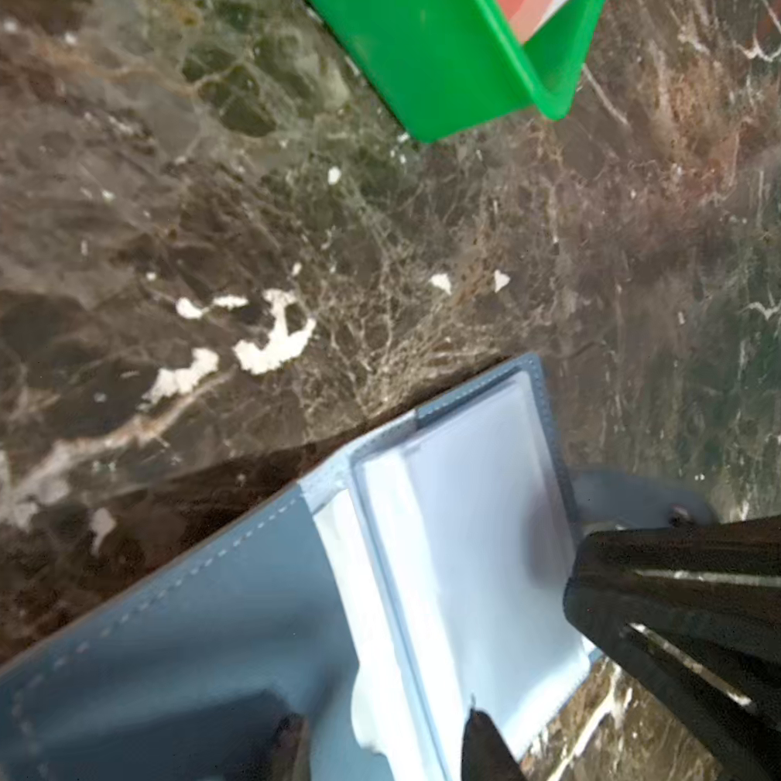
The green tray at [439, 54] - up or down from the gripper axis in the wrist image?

up

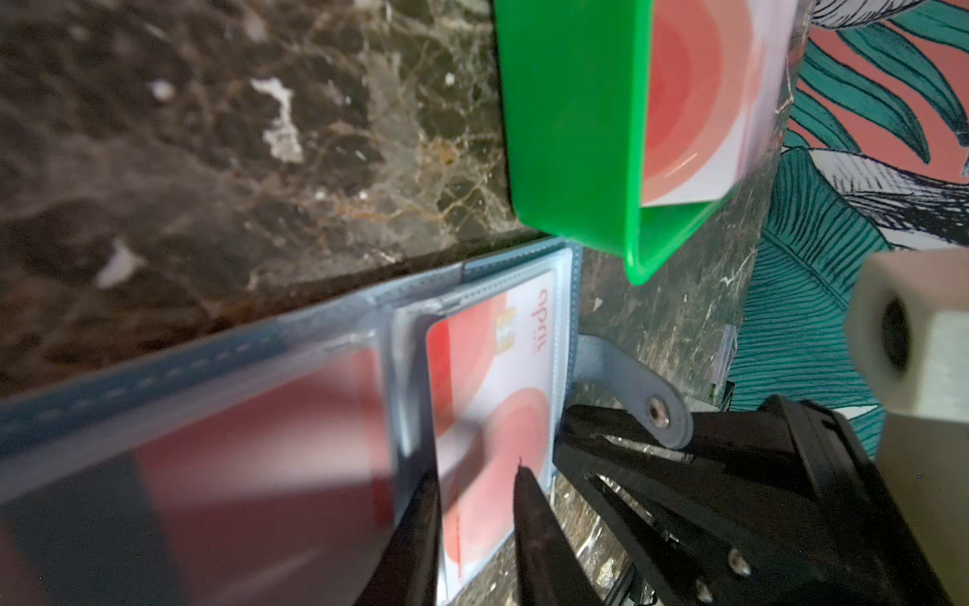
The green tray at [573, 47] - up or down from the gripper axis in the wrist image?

up

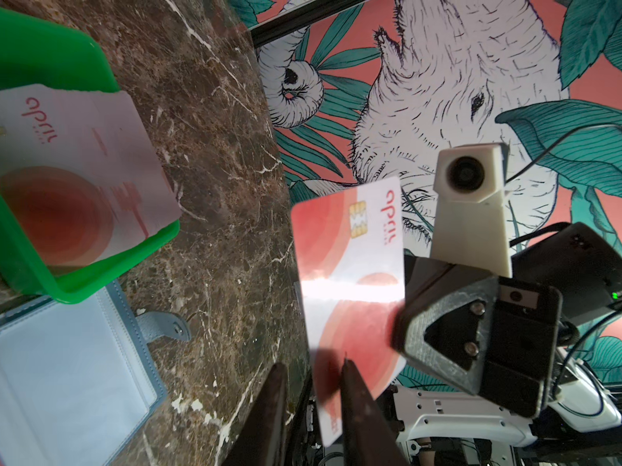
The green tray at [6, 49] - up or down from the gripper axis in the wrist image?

up

